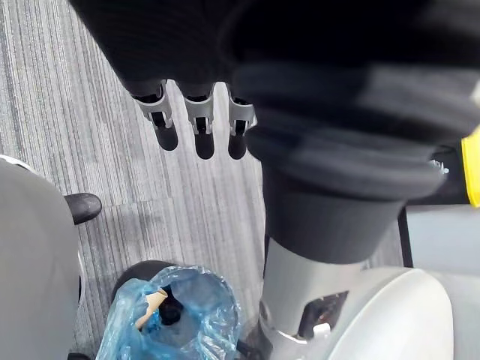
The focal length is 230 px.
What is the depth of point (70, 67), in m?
0.548
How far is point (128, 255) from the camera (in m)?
0.573
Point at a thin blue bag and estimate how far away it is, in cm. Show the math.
Position in the image: (205, 334)
Edges: (109, 313), (239, 313)
Size in pixels = 239 - 109 = 130 px
Physical size ≈ 24.0 cm
Depth = focal length · physical size / size in pixels = 230 · 24.0 / 130 = 42.5 cm
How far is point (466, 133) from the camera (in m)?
0.055
